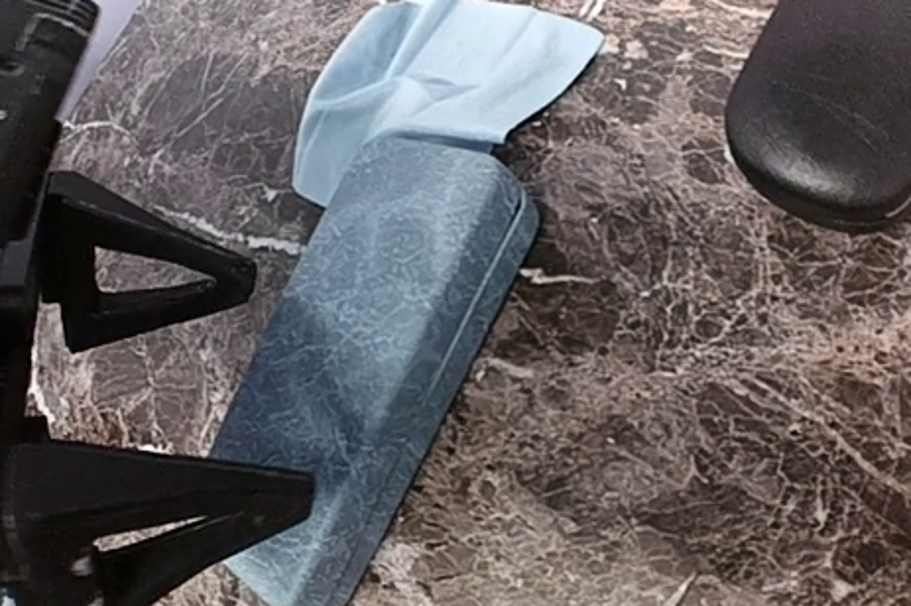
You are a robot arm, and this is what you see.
[INFO] the blue case located at (398, 286) longest dimension: 157 millimeters
[INFO] dist the pale blue cleaning cloth located at (437, 65) to the blue case located at (398, 286): 126 millimeters
